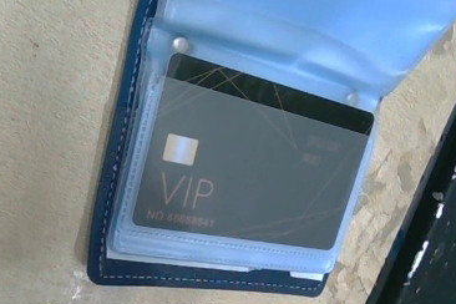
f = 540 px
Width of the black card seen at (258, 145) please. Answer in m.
0.053 m
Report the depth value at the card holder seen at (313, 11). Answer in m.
0.167 m
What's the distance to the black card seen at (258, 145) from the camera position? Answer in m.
0.179 m
